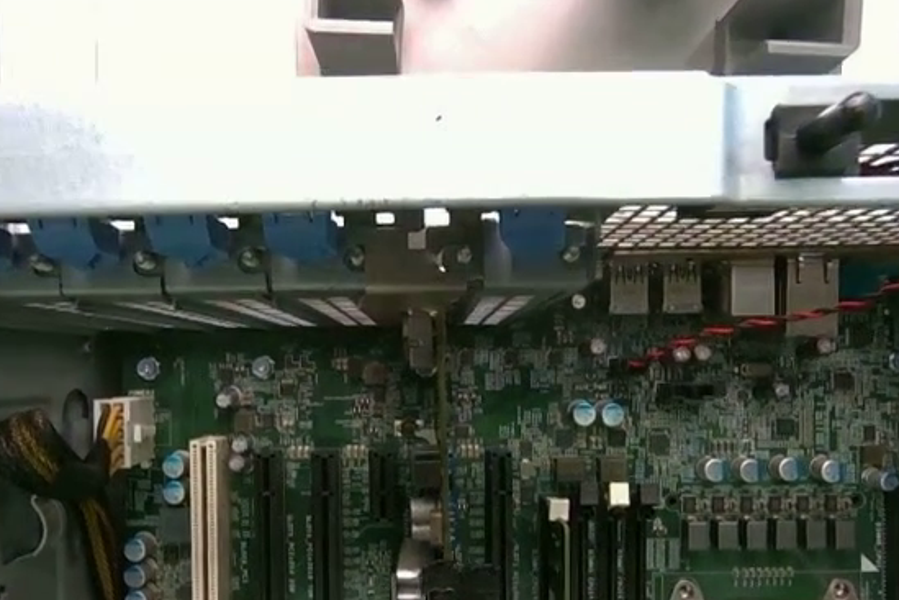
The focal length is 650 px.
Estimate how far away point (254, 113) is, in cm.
8.1
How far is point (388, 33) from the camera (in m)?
0.208
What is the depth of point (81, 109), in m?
0.081
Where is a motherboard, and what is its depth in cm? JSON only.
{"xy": [583, 469], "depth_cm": 22.8}
